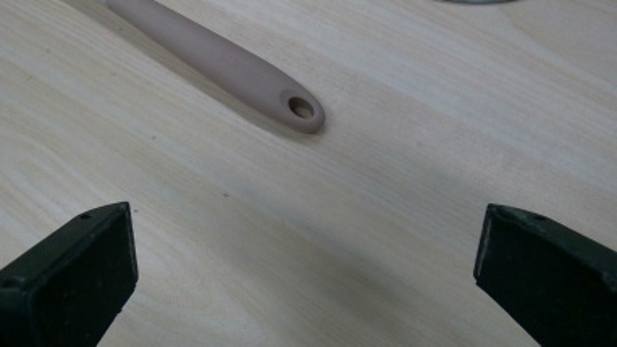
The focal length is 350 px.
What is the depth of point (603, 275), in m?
0.060
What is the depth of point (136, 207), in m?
0.172
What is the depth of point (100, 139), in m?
0.180
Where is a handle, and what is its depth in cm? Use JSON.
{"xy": [252, 79], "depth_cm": 17.0}
